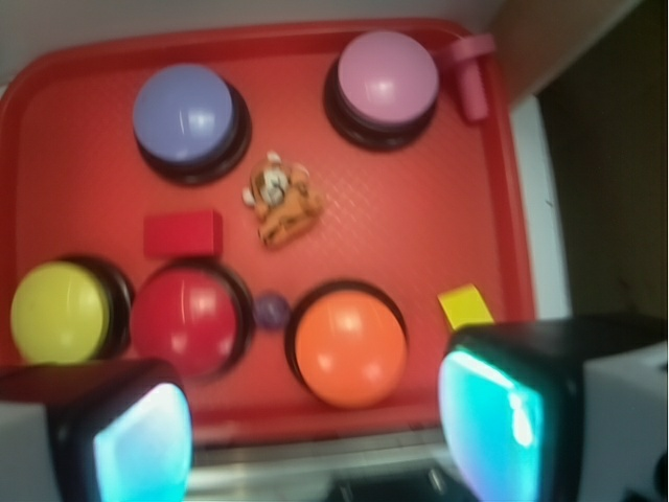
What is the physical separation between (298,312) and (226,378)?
0.072 meters

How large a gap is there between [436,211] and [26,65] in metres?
0.354

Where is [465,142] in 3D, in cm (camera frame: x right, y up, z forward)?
(11.4, 8.7, 26.1)

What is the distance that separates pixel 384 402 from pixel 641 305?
22.0cm

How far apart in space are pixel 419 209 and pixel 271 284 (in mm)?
122

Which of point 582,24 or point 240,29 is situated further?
point 240,29

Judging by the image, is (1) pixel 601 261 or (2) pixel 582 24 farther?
(1) pixel 601 261

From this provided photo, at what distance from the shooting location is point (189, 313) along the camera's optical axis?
0.215 meters

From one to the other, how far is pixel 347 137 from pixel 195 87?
0.111 m

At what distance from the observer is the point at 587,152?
26.1cm

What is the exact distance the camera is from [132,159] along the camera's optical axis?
0.836ft

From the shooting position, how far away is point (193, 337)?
215 mm

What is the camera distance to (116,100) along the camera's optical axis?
25.9 centimetres

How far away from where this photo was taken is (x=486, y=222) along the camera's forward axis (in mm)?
257

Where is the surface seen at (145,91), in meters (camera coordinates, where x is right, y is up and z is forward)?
(-0.118, 0.113, 0.228)

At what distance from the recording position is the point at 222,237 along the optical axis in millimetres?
248

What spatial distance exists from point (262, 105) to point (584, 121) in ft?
0.847

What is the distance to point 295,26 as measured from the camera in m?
0.251

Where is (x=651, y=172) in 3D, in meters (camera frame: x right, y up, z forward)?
(0.241, 0.061, 0.223)

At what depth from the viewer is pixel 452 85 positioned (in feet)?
0.864
